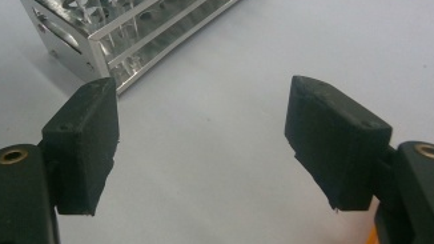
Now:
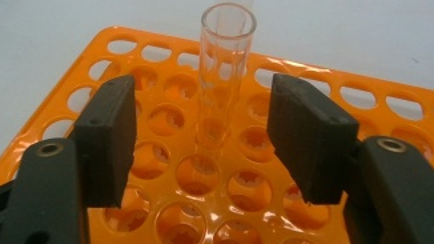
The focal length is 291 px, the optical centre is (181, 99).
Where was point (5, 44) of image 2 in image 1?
[247, 96]
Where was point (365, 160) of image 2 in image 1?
on the gripper
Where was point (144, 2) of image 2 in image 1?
[397, 77]
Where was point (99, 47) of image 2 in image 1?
out of view
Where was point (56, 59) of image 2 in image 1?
hidden
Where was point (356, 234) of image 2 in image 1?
on the gripper
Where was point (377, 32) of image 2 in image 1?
out of view
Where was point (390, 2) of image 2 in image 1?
out of view
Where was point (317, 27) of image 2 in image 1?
out of view
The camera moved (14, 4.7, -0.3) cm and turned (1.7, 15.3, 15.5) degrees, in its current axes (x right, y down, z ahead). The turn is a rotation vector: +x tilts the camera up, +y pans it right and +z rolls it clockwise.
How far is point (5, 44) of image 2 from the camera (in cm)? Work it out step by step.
Same point in image 1: (247, 96)
Lens distortion: small
With the camera's turn undone = (247, 96) rotated by (-1.7, -15.3, -15.5) degrees = (167, 98)
Parallax in x = 167 − 5 = 162 px
Pixels from centre = 167 − 181 = -14 px
Depth = (focal length × move right − pixels from centre × move ahead) / parallax = (291 × 14 − (-14) × (-0.3)) / 162 = (4074 − 4.2) / 162 = 4069.8 / 162 = 25.1 cm
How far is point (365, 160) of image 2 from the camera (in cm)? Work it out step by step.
Same point in image 1: it moves with the camera, so can't triangulate
Estimated depth ≈ 6.7 cm
